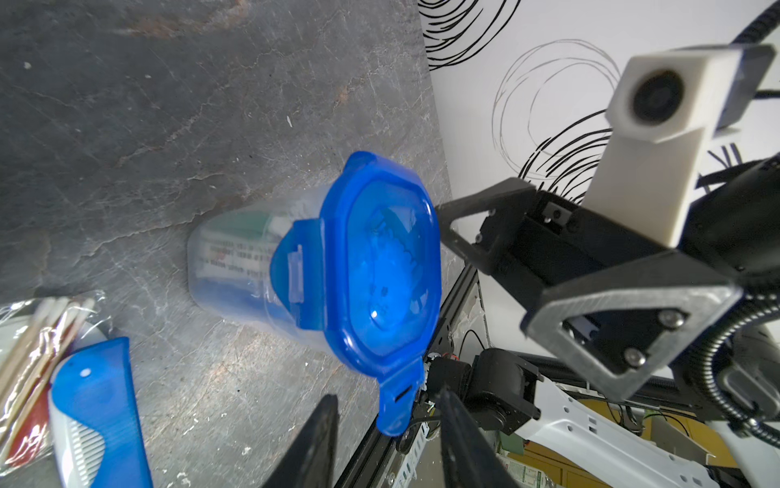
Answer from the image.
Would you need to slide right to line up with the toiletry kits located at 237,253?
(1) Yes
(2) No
(2)
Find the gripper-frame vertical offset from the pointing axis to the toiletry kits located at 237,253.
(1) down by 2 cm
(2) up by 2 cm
(2)
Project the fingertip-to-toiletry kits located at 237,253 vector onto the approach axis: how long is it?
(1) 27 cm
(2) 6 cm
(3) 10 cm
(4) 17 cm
(2)
